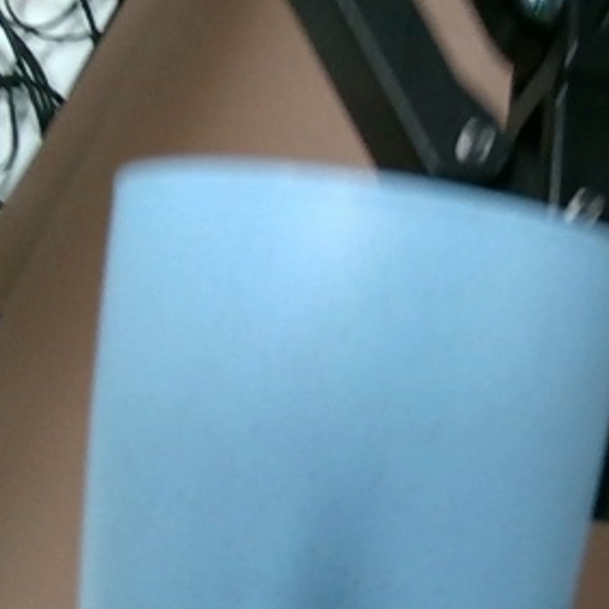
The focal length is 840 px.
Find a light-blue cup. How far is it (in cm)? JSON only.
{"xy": [356, 384], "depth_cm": 8.2}
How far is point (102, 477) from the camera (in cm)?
9.4
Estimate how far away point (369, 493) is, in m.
0.085
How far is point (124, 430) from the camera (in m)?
0.090
